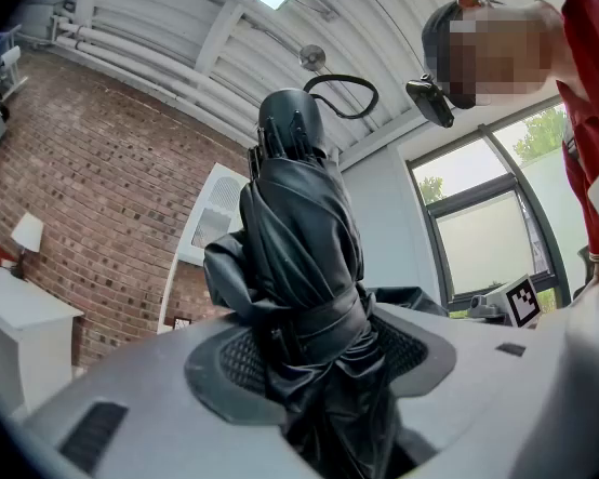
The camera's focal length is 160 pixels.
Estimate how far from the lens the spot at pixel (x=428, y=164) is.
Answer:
53.4 inches
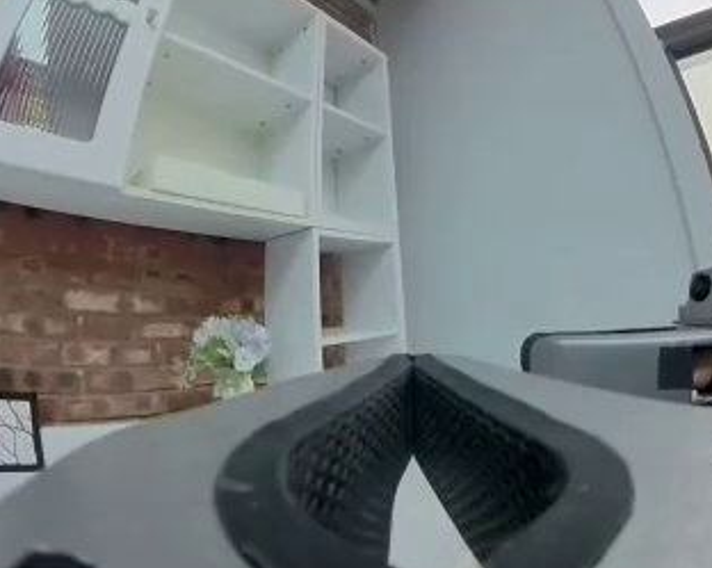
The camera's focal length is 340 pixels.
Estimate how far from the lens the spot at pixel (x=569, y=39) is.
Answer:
32.9 inches
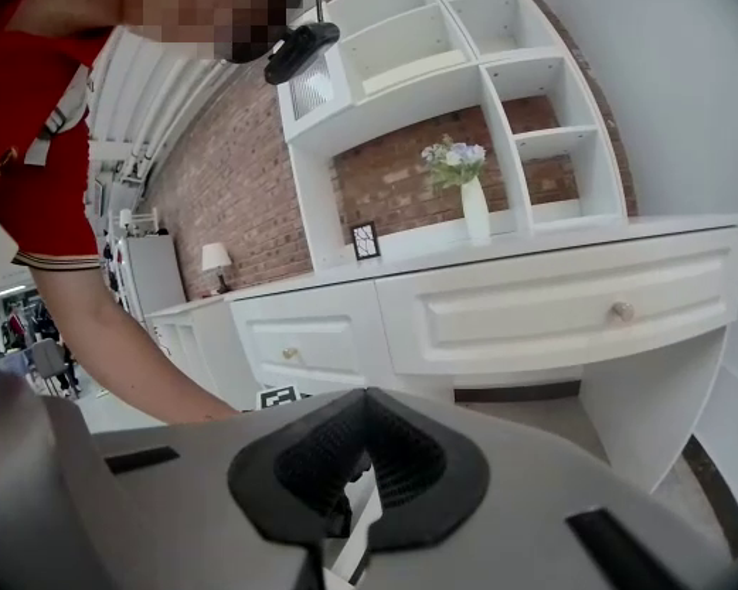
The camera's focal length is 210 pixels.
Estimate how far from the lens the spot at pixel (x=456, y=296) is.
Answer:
9.8 inches
